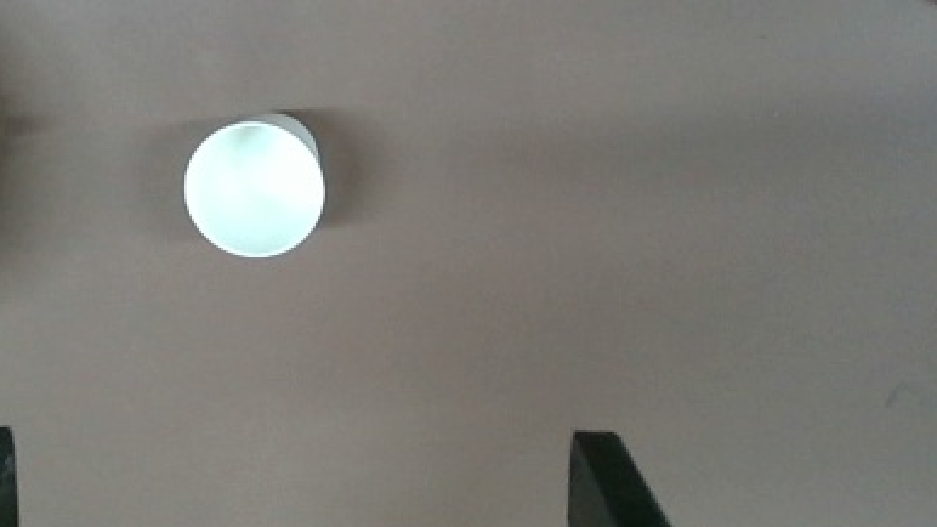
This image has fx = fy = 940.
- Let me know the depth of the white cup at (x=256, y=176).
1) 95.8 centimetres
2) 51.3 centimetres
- 2)
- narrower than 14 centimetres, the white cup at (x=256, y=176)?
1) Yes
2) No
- 1)
